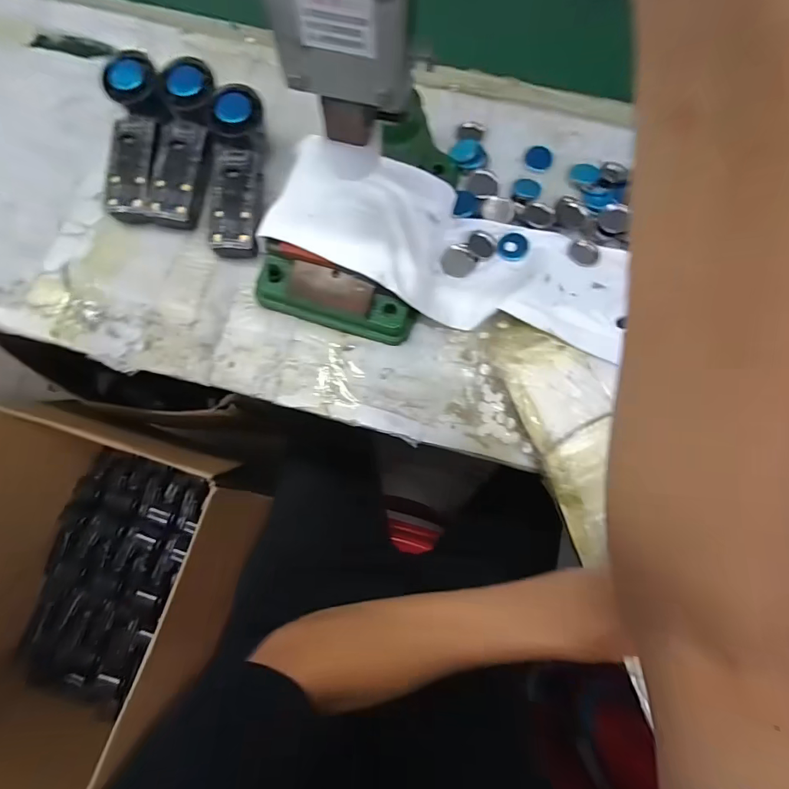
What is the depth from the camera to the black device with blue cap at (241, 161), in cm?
41.9
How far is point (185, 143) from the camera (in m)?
0.403
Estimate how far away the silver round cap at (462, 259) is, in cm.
41.9
